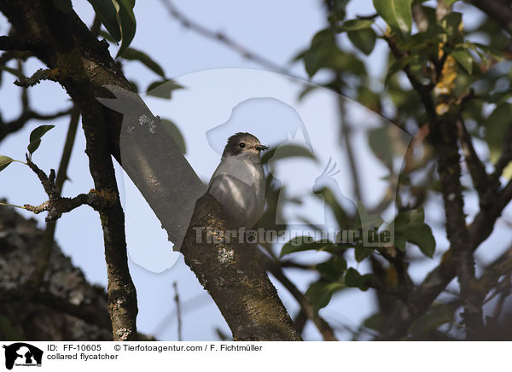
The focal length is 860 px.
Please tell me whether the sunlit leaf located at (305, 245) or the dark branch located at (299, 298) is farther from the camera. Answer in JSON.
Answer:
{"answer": "dark branch"}
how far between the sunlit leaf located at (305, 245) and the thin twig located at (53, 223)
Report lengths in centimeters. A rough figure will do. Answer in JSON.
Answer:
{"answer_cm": 29}
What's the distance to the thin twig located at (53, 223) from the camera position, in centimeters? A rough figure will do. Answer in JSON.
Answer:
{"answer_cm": 91}
